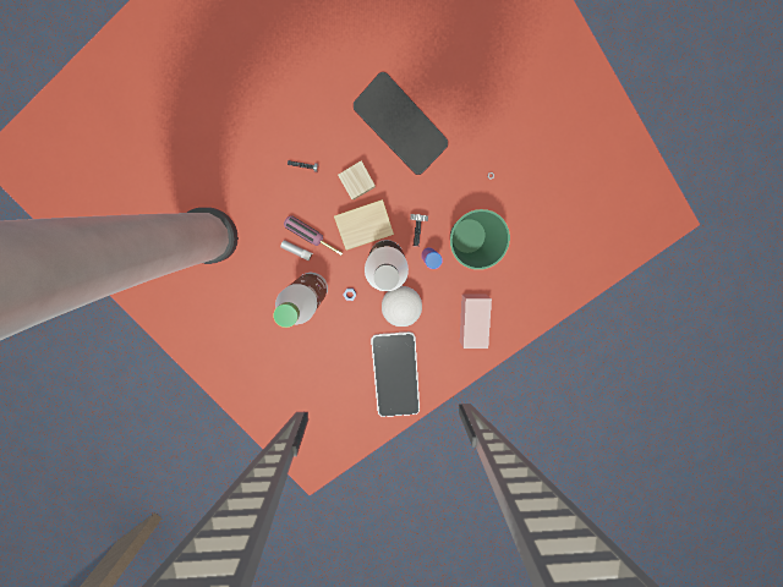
Question: What's the camera depth reading for the cylinder?
Answer: 54cm

Question: How far is the block at (363, 225) from my fingertips?
Answer: 43cm

Question: Does the robot need to move its hand up or down, as its camera sees things, to point at the cube at (356, 180)?
Answer: up

